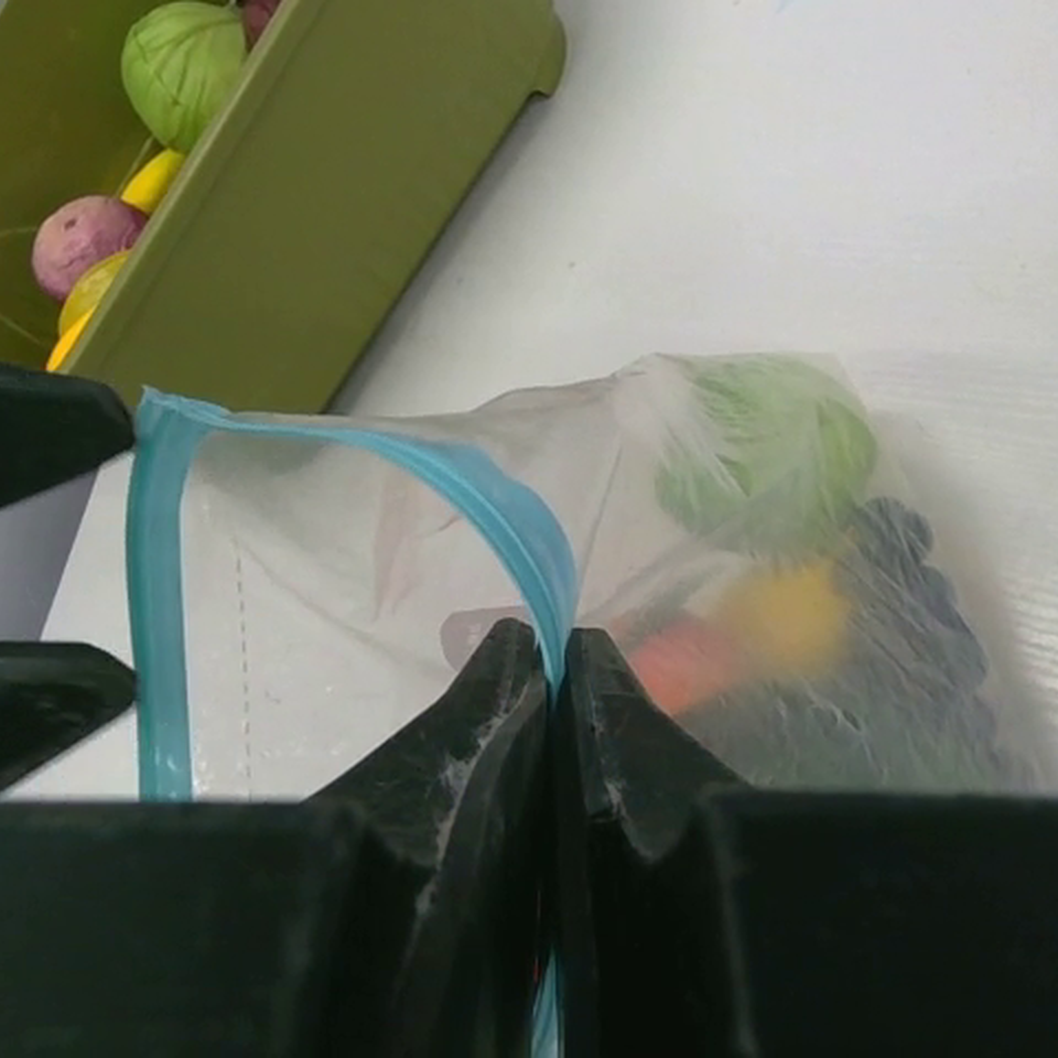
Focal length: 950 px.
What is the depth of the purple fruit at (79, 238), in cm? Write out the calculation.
Real size ≈ 6.8 cm
Edges: (36, 273), (124, 204)
Size in the image = √((124 - 36)² + (273 - 204)²) = 112 px
Distance = focal length · real size / size in the image = 950 · 6.8 / 112 = 57.7 cm
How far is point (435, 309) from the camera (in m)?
0.543
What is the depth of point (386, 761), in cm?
9.1
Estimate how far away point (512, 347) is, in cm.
50.7
